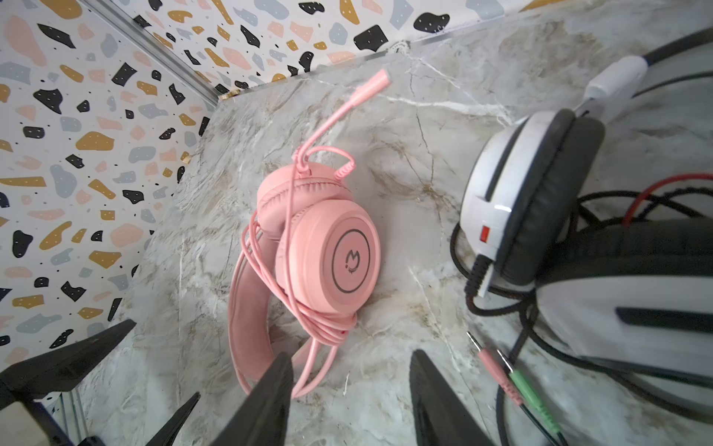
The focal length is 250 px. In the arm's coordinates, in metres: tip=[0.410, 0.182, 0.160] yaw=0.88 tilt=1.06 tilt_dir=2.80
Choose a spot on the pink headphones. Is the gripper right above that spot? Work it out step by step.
Pink headphones: pixel (310, 236)
Going straight down, the gripper lands at: (440, 364)
Gap right in the picture: about -0.057 m
Gap up in the picture: about 0.080 m
Picture right, in the arm's axes = (cos(yaw), sin(yaw)) = (cos(0.88), sin(0.88)) = (0.637, 0.771)
Picture up, in the arm's axes = (-sin(yaw), cos(yaw)) = (-0.771, 0.637)
Move = gap right * picture right + gap up * picture up = -0.057 * (0.637, 0.771) + 0.080 * (-0.771, 0.637) = (-0.098, 0.007) m
Goal = tip + move = (0.410, 0.182) + (-0.098, 0.007) = (0.312, 0.189) m
Length of the move = sqrt((-0.098)^2 + 0.007^2) = 0.098 m
Lined up (within 0.02 m)? 0.098 >= 0.02, so no
